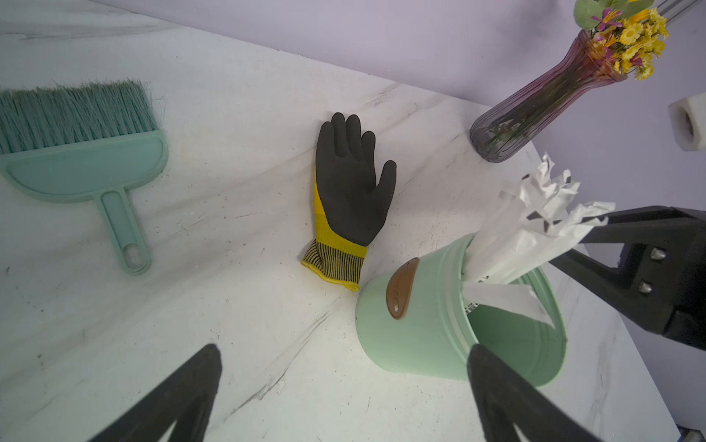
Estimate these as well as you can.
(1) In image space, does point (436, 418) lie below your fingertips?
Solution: Yes.
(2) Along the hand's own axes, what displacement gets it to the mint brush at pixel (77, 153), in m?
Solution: 0.250 meters left, 0.034 meters up, 0.167 meters forward.
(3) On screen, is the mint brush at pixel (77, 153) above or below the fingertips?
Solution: Above.
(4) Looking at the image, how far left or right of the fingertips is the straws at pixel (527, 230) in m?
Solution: 0.086 meters right.
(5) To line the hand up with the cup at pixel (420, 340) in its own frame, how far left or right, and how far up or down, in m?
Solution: 0.058 meters right, 0.080 meters down.
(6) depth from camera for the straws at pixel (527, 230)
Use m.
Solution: About 0.117 meters.
